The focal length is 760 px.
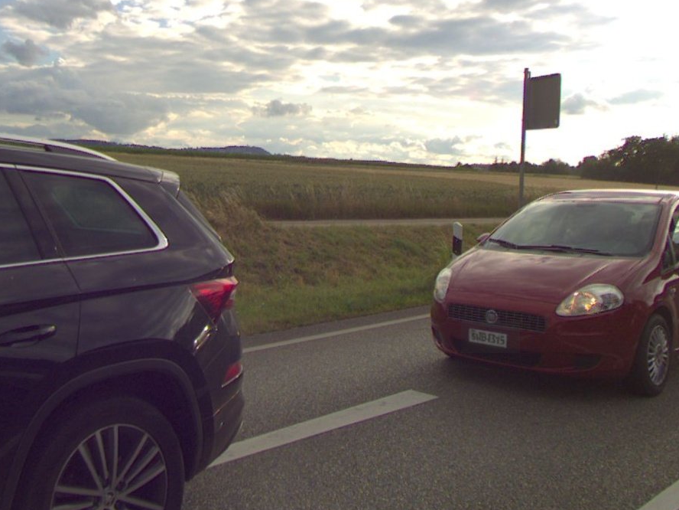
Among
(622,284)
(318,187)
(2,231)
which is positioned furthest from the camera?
(318,187)

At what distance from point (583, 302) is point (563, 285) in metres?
0.23

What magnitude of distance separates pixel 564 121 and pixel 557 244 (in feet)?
30.8

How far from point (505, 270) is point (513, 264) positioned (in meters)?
0.12

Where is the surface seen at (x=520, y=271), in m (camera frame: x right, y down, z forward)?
(1.34, 0.10, 6.25)

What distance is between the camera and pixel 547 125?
15.6 m

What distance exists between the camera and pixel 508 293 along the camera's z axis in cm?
600

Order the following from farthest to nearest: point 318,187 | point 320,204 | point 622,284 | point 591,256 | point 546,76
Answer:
point 318,187
point 320,204
point 546,76
point 591,256
point 622,284

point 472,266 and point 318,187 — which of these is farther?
point 318,187

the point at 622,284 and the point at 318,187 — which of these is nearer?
the point at 622,284

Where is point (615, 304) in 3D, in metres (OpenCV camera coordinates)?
(1.93, 0.32, 6.03)

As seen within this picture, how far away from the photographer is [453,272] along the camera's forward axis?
6.57 metres

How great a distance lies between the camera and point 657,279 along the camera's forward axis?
6.21 meters

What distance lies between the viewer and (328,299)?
32.2 feet

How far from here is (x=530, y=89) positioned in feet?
51.6

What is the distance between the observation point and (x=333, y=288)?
38.1ft

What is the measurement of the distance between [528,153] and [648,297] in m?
10.3

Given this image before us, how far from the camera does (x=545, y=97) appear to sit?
15.6 meters

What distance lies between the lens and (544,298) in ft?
19.5

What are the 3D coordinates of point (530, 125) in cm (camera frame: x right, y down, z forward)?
(364, -248, 1583)

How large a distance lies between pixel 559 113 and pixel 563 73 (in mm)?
720

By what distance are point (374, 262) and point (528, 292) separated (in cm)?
912

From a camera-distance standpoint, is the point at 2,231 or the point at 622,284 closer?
the point at 2,231
